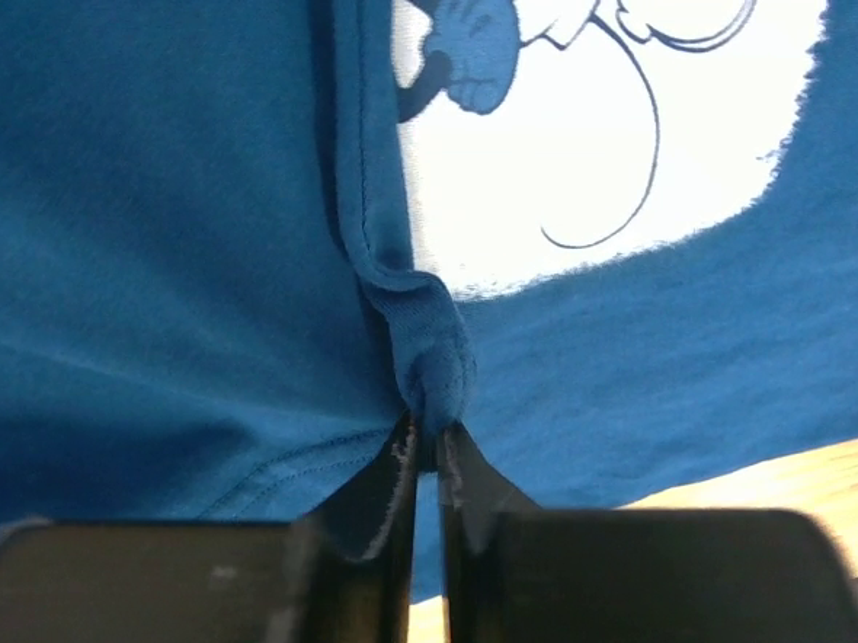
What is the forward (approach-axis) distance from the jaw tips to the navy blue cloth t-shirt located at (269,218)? 2.5cm.
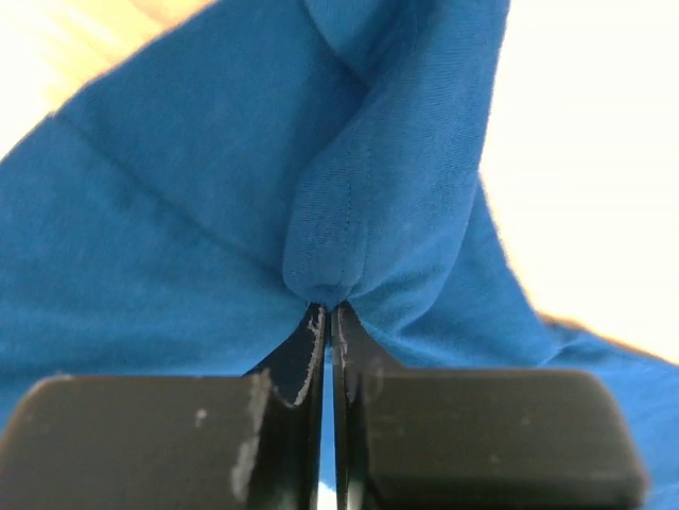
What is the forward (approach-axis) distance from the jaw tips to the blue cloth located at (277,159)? 2.7cm.
